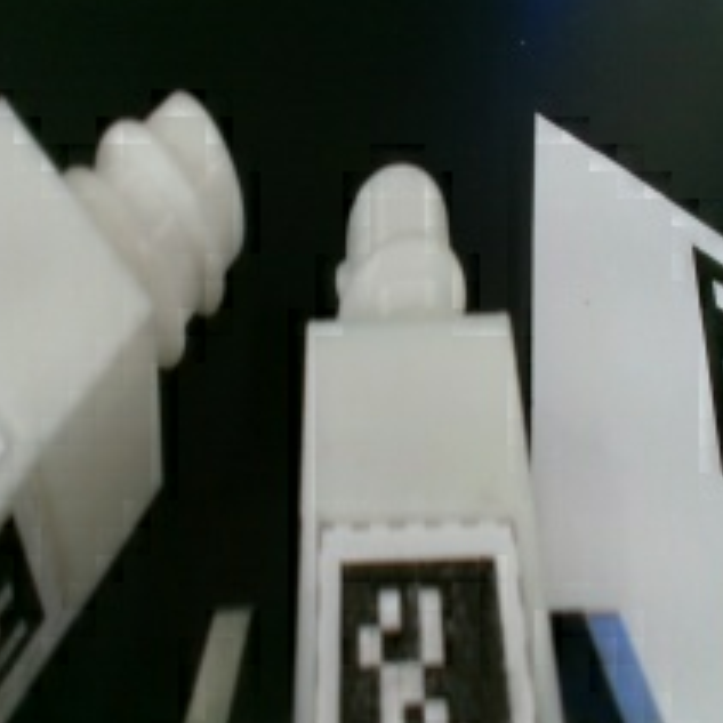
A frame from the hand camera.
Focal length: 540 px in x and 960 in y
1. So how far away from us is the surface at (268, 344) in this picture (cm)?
Approx. 11.4 centimetres.
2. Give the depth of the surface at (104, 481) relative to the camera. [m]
Approx. 0.080 metres.
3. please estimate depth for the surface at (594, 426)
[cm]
Approx. 12.8 centimetres.
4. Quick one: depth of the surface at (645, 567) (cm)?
Approx. 11.8 centimetres.
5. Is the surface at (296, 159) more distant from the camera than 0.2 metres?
No.
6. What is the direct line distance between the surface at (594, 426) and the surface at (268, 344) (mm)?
Approx. 77 millimetres.
